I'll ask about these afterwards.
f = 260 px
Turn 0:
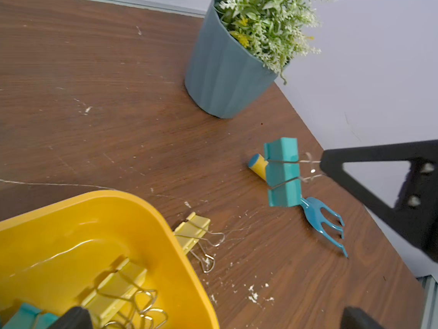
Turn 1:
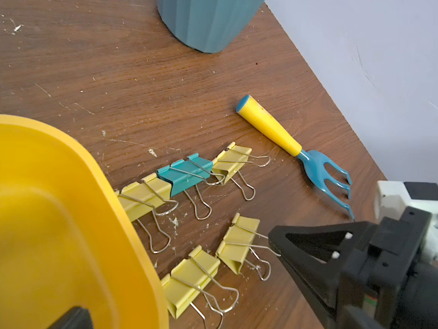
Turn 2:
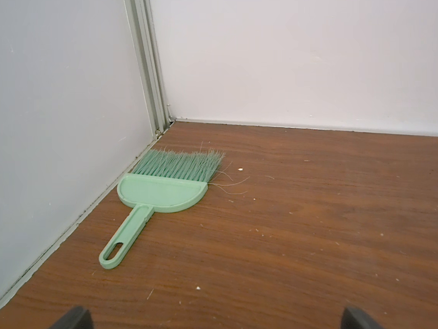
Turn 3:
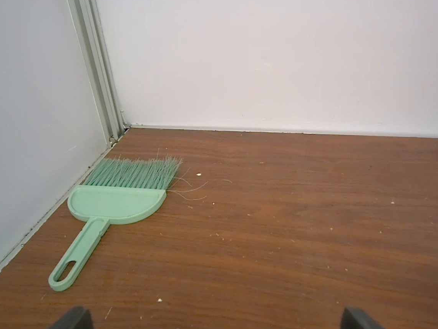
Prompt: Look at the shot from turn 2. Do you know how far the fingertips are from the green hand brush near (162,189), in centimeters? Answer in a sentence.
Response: I estimate 25.0cm.

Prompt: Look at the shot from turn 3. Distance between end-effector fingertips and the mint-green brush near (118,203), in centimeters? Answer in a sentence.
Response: That's about 25.2cm.

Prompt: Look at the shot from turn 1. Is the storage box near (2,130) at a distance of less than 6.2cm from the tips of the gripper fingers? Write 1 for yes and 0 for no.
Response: 0

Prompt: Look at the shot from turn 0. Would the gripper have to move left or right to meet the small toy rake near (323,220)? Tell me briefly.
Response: Right, judging by the image.

